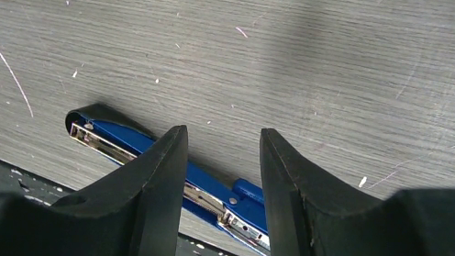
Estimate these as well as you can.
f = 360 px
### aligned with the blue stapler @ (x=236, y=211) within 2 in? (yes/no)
No.

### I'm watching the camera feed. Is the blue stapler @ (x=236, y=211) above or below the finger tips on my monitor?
Below.

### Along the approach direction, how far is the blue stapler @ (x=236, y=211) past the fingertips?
12 mm.

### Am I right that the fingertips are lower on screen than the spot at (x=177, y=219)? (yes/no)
No.

